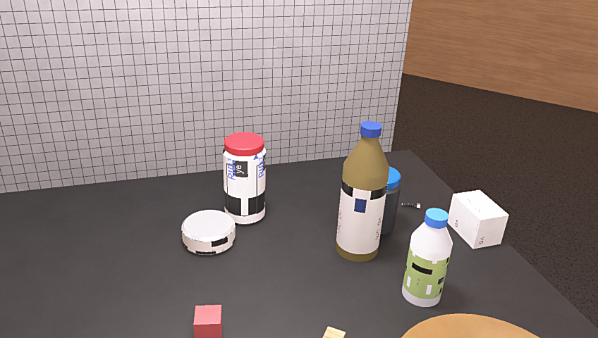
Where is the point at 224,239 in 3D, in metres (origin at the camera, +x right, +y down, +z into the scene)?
(-0.117, 0.111, 0.815)

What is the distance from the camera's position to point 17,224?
0.870m

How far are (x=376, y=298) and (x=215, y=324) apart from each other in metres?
0.238

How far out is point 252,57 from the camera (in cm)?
107.9

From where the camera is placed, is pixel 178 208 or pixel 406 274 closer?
pixel 406 274

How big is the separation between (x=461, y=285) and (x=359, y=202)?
20.0 centimetres

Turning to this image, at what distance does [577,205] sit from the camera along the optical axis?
2337 millimetres

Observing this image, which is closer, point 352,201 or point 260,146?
point 352,201

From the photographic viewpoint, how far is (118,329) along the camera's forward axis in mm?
680

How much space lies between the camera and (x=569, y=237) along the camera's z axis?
2115 millimetres

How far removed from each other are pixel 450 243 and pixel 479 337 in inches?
4.91

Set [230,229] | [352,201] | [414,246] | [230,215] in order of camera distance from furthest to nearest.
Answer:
[230,215]
[230,229]
[352,201]
[414,246]

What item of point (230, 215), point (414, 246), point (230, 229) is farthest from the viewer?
point (230, 215)

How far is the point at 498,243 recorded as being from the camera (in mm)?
875

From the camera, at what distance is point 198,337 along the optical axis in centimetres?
66.0

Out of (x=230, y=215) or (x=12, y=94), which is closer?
(x=230, y=215)

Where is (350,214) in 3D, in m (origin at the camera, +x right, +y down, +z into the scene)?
(0.078, 0.069, 0.785)

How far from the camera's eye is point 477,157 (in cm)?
271.3

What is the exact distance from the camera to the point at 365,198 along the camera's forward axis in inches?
30.06

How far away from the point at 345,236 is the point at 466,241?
0.729 ft

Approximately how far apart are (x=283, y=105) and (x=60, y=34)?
462 millimetres

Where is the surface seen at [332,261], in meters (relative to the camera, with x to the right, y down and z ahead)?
(0.053, 0.146, 0.819)

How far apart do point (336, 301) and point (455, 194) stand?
0.993 ft
